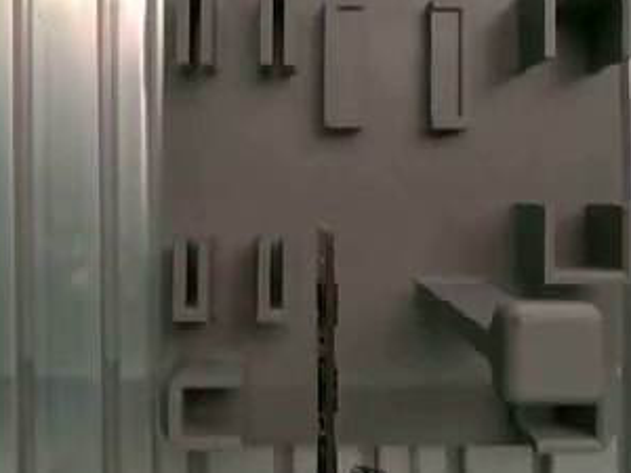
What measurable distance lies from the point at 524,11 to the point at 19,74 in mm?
228

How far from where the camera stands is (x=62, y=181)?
37.4 centimetres

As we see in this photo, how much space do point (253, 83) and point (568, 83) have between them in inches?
5.61

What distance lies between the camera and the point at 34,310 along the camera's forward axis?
37.8 centimetres

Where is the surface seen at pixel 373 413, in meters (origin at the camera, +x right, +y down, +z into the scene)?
(0.026, 0.079, 0.385)

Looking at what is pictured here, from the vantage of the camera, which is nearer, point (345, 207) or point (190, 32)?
point (190, 32)

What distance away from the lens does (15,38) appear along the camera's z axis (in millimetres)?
369

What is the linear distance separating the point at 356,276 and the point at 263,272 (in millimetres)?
47

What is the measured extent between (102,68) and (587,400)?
248mm

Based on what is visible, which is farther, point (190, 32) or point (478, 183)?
point (478, 183)

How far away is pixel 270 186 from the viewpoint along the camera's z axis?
37.4cm

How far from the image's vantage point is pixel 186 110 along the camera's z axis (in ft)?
1.21

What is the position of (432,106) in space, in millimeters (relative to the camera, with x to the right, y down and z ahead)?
(51, -57, 365)

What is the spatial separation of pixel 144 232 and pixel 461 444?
6.83 inches

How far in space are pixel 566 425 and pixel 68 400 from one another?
220 millimetres

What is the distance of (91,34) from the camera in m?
0.37

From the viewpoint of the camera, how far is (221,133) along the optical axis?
0.37 meters

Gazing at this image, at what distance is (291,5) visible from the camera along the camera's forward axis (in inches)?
13.66

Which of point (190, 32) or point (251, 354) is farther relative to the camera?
point (251, 354)

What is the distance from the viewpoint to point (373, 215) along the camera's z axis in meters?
0.38

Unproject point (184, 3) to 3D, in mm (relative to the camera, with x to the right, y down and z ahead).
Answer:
(-56, -99, 345)
